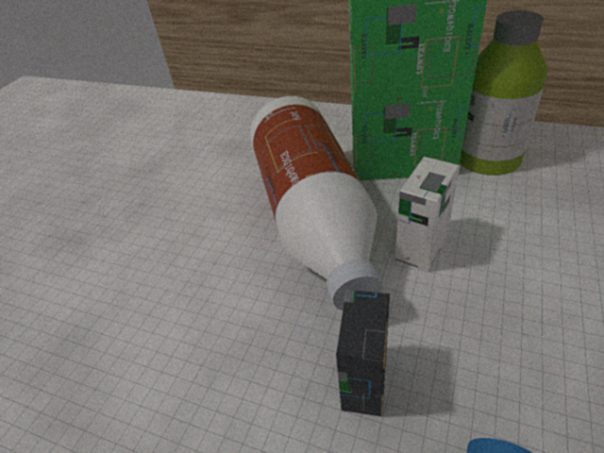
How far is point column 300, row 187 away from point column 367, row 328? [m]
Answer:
0.109
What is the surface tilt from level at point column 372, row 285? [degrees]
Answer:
90
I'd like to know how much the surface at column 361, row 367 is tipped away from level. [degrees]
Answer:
90
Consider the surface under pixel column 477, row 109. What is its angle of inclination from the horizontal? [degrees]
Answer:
90
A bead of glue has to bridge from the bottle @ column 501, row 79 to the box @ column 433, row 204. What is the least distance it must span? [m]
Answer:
0.081
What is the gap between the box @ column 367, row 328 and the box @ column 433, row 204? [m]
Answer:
0.071
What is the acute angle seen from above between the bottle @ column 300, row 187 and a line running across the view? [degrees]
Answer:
76
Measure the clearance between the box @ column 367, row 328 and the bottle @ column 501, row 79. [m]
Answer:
0.191
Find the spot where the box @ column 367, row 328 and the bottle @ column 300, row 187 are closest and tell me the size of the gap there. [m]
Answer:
0.014
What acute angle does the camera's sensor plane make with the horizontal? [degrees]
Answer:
47
